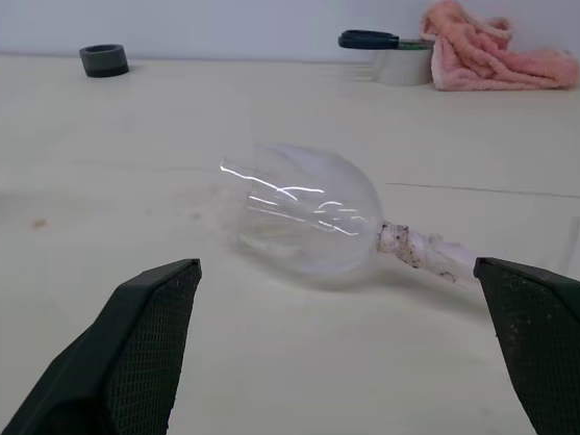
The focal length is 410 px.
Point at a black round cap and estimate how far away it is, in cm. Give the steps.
Position in the image: (104, 60)
Opposite edges: (84, 64), (125, 56)
Span in pixels = √((125 − 84)² + (64 − 56)²) = 42 px
Real span ≈ 6.2 cm
Distance = focal length × real span ÷ span in pixels = 410 × 6.2 ÷ 42 = 60.5 cm
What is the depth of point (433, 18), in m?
0.51
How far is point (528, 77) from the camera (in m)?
0.50
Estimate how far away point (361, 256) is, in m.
0.22
